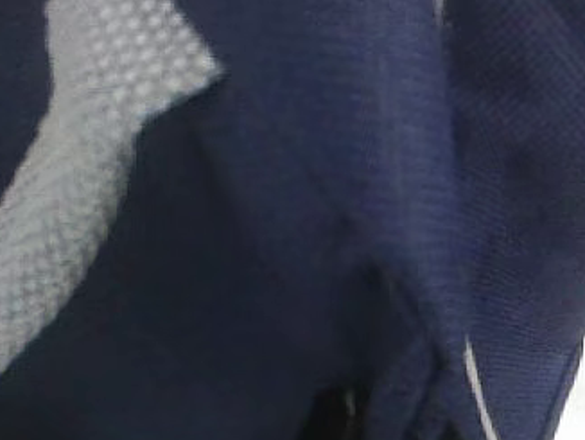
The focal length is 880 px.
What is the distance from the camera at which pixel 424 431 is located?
0.332 ft

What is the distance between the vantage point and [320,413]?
10.8cm

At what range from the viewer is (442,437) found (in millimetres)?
101

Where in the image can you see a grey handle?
(22, 255)

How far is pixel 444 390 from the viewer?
4.11 inches

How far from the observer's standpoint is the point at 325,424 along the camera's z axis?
10.5 cm

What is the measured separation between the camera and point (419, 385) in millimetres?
104
